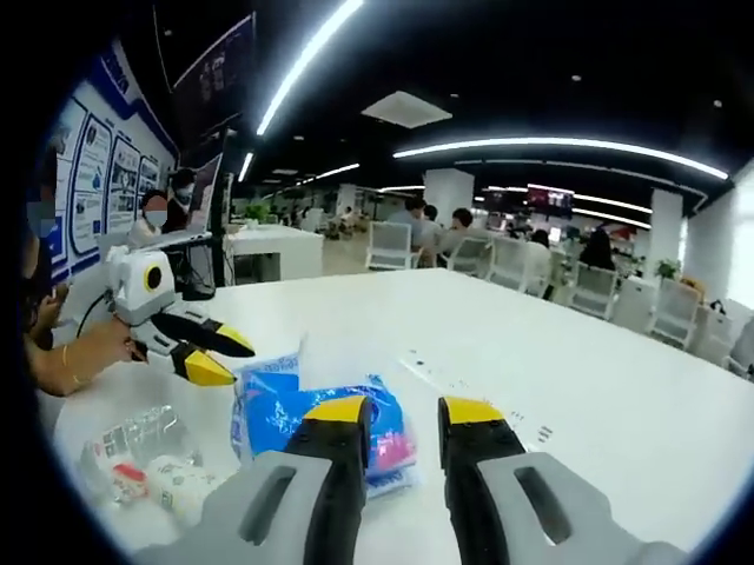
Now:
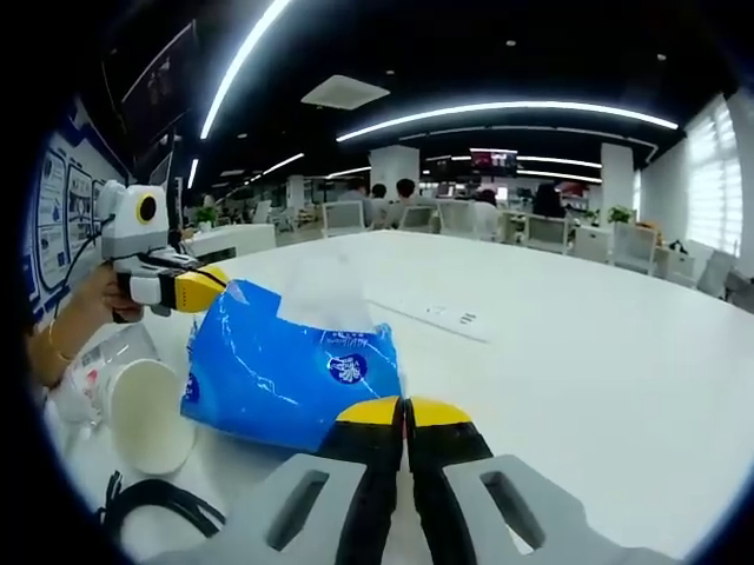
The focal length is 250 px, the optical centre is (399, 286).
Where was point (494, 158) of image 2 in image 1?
[550, 196]
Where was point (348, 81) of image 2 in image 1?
[410, 99]
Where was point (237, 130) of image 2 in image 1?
[294, 131]
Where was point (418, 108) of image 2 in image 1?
[478, 134]
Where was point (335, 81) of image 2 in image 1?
[397, 97]
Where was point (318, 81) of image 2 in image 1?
[381, 95]
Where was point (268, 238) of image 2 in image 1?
[313, 249]
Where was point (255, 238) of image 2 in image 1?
[300, 246]
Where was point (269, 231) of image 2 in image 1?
[315, 242]
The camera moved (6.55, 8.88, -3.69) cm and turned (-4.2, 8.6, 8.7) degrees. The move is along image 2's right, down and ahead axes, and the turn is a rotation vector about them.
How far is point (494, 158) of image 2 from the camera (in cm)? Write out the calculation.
Match in image 1: (550, 196)
Lens distortion: too large to triangulate
Estimated depth ≈ 266.5 cm
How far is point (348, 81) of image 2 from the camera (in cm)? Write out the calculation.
Match in image 1: (410, 99)
Lens distortion: too large to triangulate
Estimated depth ≈ 230.7 cm
